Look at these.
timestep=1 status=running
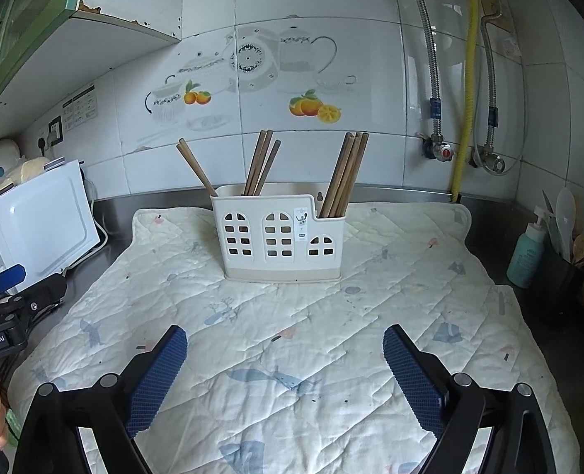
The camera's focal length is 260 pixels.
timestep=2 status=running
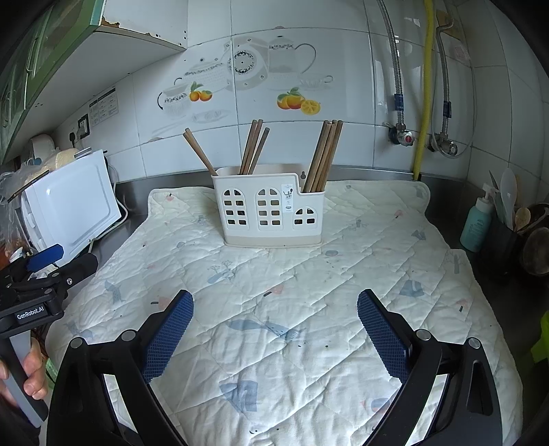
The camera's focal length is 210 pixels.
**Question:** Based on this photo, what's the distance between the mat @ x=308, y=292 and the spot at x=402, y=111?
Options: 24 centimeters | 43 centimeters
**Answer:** 43 centimeters

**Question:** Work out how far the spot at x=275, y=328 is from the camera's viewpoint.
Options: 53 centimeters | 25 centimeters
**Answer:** 25 centimeters

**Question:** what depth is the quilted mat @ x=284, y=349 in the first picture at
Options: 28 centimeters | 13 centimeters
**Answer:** 28 centimeters

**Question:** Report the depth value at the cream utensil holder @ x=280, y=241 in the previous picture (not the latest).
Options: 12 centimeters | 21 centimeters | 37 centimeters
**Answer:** 37 centimeters

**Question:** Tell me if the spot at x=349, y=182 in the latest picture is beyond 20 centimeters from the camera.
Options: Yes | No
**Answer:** Yes

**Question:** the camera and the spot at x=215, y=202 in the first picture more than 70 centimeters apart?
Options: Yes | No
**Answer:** No

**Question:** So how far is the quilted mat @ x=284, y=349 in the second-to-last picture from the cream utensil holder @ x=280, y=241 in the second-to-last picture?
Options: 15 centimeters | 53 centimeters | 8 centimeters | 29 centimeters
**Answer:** 15 centimeters

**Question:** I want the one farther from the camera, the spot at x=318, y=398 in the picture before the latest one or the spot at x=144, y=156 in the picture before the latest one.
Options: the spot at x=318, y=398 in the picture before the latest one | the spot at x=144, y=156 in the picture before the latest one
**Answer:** the spot at x=144, y=156 in the picture before the latest one

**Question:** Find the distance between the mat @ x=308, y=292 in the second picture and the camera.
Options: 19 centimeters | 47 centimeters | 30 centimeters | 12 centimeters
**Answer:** 30 centimeters

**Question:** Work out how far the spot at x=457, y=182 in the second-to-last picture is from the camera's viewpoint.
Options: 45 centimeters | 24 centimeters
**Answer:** 45 centimeters

